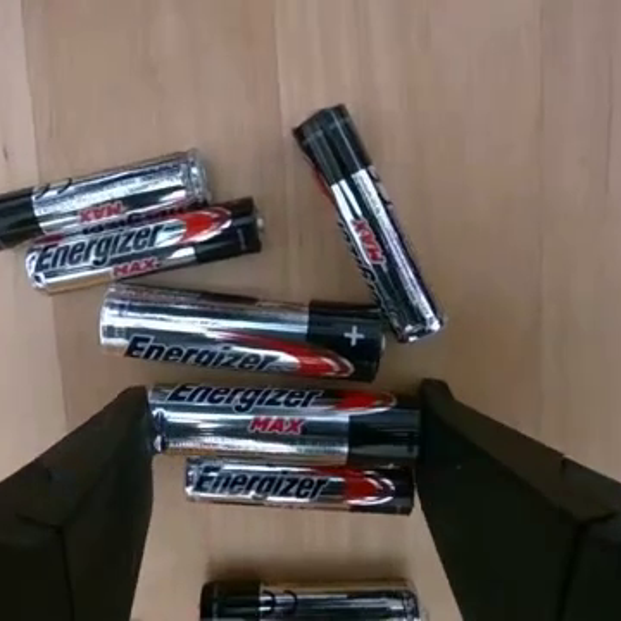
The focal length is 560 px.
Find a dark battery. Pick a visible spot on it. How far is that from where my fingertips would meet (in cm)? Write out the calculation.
Where the fingertips would meet: at (298, 413), depth ≈ 11.0 cm
Dark battery: at (216, 330), depth ≈ 8.7 cm
Ahead = object depth - fingertip depth = 8.7 - 11.0 = -2.3 cm
Right of the fingertips ≈ -1.5 cm
Down from the fingertips ≈ -1.7 cm
Distance = sqrt(ahead^2 + right^2 + down^2) = sqrt((-2.3)^2 + (-1.5)^2 + (-1.7)^2) = 3.2 cm
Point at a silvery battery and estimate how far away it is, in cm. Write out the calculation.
Location: (335, 489)
Edges: (185, 480), (412, 491)
Size in the image = sqrt((412 - 185)^2 + (491 - 480)^2) = 227 px
True size ≈ 3.8 cm
Distance = focal length * true size / size in the image = 560 * 3.8 / 227 = 9.4 cm
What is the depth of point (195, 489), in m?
0.093
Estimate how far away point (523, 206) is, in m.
0.087
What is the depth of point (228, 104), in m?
0.088
